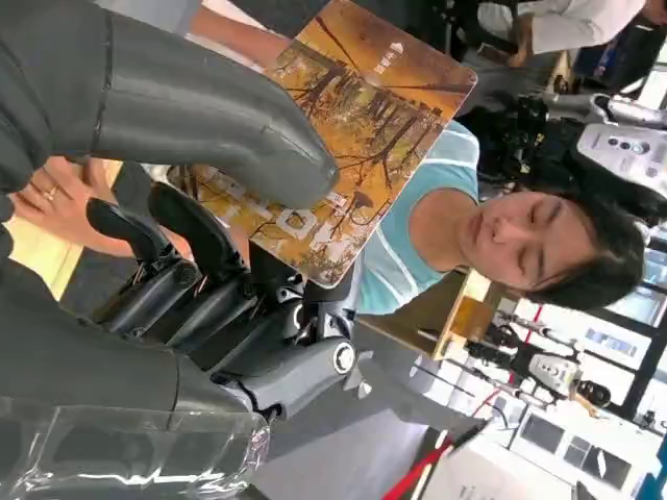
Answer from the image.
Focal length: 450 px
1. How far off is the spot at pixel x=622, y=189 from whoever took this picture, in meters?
1.65 meters
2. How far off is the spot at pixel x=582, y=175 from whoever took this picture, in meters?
1.75 meters
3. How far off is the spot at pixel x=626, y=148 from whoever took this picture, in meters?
1.66 meters
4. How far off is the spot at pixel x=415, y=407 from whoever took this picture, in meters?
3.22 meters
